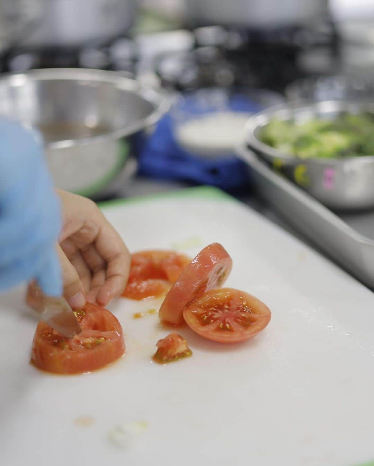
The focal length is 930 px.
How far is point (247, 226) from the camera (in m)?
0.900
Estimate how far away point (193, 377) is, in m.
0.696
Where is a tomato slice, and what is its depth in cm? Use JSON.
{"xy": [80, 345], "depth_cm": 70.7}
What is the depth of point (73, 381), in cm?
69.5
